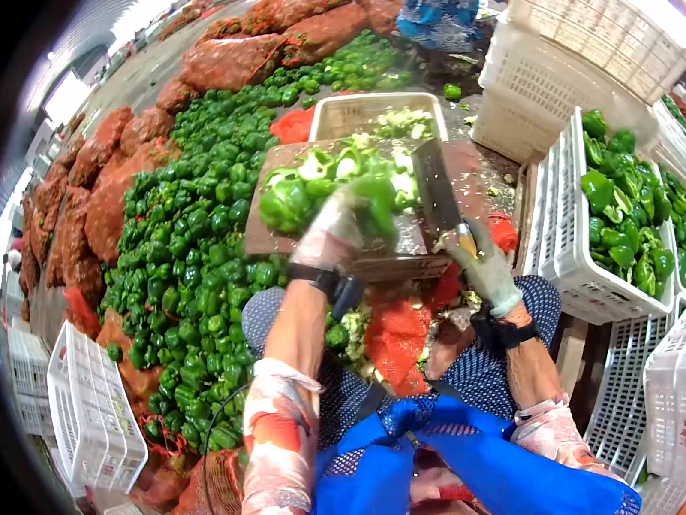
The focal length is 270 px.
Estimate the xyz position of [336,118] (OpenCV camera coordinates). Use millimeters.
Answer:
(-39, -444, 770)

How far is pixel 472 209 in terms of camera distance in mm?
503

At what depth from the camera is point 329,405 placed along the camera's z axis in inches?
15.34

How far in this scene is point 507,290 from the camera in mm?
291

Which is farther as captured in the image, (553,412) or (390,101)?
(390,101)

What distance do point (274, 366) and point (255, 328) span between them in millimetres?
120

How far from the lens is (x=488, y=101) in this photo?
2.313ft

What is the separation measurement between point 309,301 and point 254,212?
1.014 ft

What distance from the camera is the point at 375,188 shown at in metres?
0.381

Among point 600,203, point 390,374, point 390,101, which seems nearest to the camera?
point 600,203

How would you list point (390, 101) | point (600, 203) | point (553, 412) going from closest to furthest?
1. point (553, 412)
2. point (600, 203)
3. point (390, 101)

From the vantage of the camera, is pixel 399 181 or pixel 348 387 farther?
pixel 399 181

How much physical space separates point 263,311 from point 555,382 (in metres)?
0.440

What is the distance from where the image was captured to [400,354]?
2.068 ft

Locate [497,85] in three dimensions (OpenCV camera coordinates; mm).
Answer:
(472, -581, 622)

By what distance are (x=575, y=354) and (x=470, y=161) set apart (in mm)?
607

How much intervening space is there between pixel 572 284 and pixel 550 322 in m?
0.170

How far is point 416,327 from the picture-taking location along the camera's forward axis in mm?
658

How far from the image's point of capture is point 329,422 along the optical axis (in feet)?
1.224

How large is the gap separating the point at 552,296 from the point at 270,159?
2.267ft

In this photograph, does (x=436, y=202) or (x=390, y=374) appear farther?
(x=390, y=374)

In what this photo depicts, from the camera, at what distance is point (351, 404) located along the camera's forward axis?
41.6cm

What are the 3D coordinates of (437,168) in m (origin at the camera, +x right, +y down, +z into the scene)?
(0.142, -0.140, 0.373)
